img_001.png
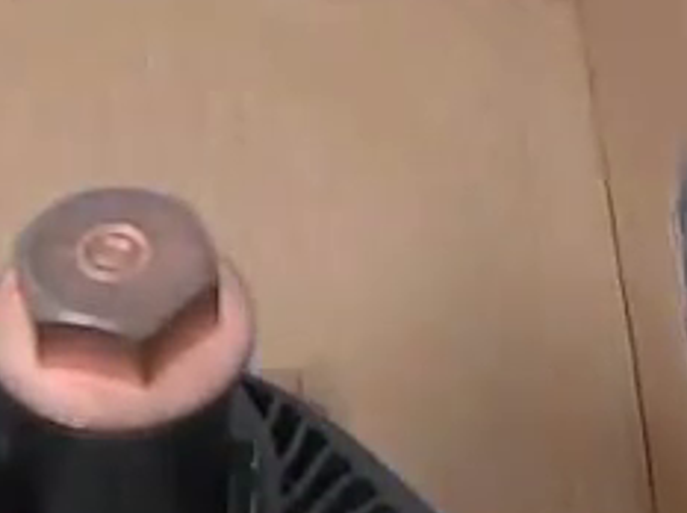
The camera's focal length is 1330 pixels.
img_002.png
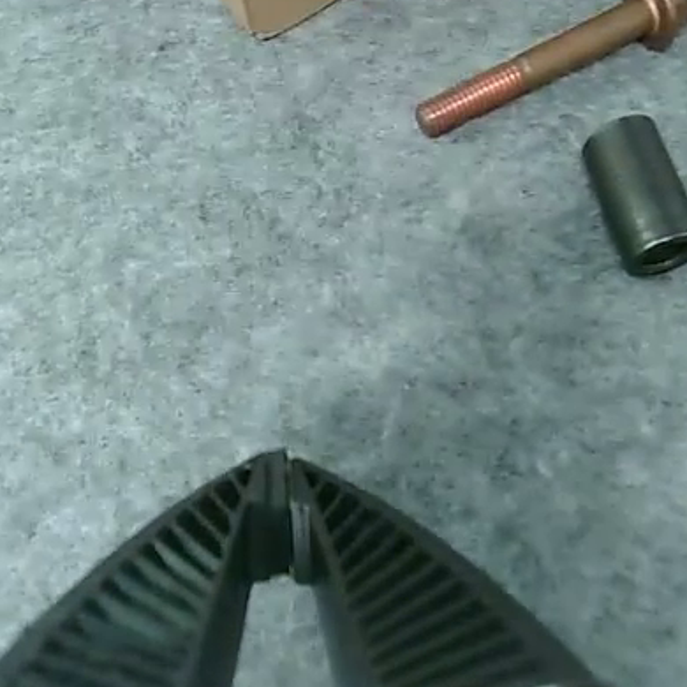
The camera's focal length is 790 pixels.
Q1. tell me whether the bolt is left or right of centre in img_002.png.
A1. right

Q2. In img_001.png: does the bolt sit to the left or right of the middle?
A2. left

